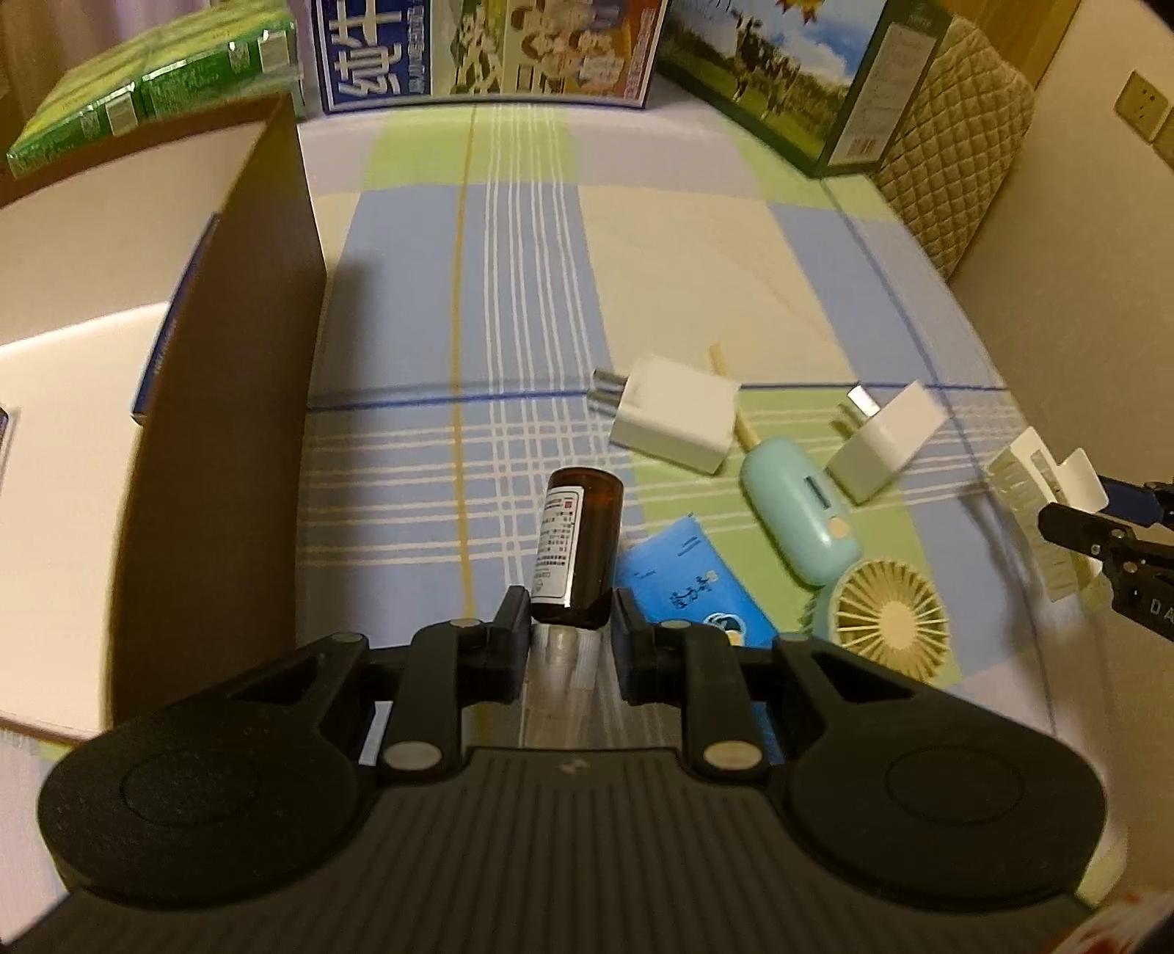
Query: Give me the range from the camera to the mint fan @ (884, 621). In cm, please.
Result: 18.2 cm
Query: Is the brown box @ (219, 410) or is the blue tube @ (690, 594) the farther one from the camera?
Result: the blue tube
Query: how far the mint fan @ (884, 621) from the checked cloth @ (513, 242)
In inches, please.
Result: 10.8 in
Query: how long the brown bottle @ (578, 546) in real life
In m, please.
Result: 0.046 m
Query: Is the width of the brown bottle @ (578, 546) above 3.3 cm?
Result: no
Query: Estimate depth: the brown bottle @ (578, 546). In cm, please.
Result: 14.9 cm
